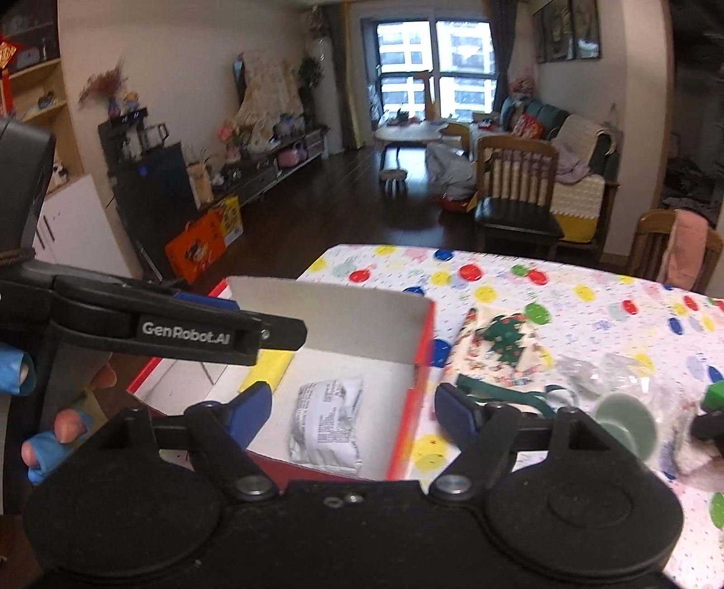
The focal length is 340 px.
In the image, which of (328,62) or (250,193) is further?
(328,62)

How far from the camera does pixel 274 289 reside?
1.387ft

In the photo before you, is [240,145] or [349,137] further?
[349,137]

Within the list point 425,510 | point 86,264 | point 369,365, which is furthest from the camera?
point 86,264

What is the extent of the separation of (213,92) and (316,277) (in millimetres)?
2835

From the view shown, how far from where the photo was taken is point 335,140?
4.257 metres

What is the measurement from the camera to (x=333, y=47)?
11.516 ft

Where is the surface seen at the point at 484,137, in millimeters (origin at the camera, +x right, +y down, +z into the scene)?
(651, -881, 1468)

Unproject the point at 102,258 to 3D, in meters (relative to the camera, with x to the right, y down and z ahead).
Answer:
(-1.374, -0.285, 1.440)

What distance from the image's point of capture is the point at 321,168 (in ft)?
12.358

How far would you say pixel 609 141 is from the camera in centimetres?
133.4

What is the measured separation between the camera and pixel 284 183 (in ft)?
11.506

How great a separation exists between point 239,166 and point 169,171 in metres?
1.016

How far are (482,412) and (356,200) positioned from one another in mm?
2895

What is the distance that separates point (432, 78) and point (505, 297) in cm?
452.7

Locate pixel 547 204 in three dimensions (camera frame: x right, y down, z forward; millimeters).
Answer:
(1012, -567, 1516)

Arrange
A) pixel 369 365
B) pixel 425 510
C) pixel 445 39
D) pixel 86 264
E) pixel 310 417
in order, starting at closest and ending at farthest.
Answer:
pixel 425 510 → pixel 310 417 → pixel 369 365 → pixel 86 264 → pixel 445 39

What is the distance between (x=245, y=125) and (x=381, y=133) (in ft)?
4.453

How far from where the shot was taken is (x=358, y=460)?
292 millimetres

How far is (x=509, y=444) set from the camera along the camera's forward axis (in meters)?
0.077

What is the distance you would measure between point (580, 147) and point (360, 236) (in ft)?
5.262

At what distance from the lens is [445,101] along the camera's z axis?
3892 millimetres

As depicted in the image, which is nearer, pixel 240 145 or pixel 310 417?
pixel 310 417
